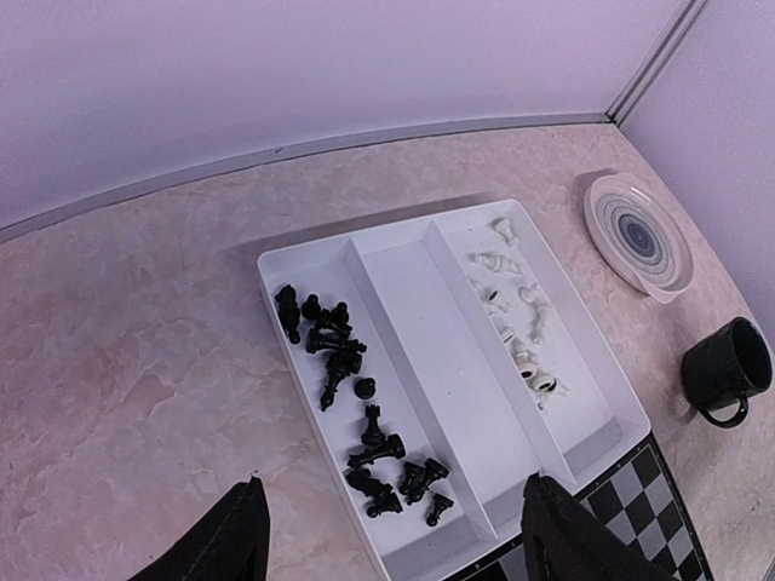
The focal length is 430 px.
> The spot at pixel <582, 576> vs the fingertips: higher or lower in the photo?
lower
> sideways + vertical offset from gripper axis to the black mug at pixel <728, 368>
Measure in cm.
right by 35.0, down by 13.4
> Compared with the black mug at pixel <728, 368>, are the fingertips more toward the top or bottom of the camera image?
bottom
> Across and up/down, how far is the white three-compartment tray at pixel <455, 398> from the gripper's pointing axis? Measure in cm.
right by 5.4, down by 13.7
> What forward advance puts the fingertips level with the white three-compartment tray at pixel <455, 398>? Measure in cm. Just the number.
19.9
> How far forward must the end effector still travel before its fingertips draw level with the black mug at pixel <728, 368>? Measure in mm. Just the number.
206
